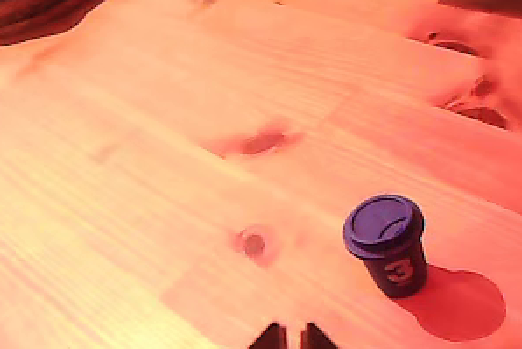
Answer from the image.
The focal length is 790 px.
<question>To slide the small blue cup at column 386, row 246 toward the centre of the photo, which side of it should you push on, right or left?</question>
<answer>right</answer>
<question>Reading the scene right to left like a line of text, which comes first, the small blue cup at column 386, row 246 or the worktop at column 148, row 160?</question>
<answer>the small blue cup</answer>
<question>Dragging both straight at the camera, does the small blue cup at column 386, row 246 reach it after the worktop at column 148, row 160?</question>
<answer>no</answer>
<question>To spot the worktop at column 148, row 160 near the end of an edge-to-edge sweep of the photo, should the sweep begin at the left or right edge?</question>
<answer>right</answer>
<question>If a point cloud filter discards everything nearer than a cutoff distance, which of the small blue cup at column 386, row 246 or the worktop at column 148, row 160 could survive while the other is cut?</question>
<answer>the worktop</answer>
